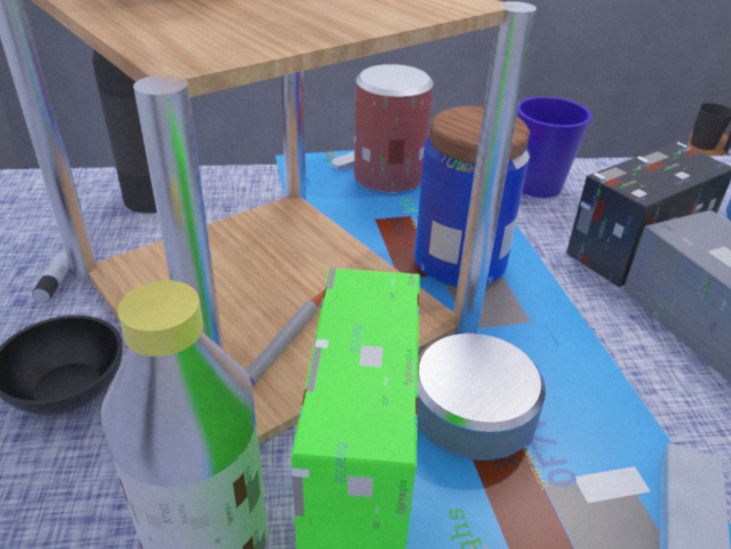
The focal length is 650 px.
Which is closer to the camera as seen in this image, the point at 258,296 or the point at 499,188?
the point at 499,188

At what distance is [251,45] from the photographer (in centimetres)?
29.3

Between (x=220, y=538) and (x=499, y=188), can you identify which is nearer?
(x=220, y=538)

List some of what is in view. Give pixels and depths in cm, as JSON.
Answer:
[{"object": "can", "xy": [391, 128], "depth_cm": 61.5}, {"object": "bottle", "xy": [183, 432], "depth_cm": 25.7}, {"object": "bowl", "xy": [57, 364], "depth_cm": 45.6}, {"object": "cup", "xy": [551, 142], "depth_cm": 62.4}]

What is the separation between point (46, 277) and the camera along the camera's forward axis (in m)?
0.52

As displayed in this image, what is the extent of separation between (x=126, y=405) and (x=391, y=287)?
115 millimetres

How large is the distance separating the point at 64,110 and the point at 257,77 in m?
0.79

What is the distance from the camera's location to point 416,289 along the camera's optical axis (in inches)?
10.29

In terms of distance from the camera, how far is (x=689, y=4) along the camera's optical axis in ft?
3.11

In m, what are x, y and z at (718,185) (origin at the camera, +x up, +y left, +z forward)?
(0.077, -0.303, 0.559)

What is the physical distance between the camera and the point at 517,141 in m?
0.47

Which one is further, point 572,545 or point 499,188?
point 499,188

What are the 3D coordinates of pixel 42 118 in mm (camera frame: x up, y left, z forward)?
(107, 223, 450)

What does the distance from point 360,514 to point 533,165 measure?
50.3 cm

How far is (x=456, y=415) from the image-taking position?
39.0 centimetres

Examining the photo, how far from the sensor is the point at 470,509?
37.9 centimetres

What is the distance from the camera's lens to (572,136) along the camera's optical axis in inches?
24.46

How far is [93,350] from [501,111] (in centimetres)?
32.0
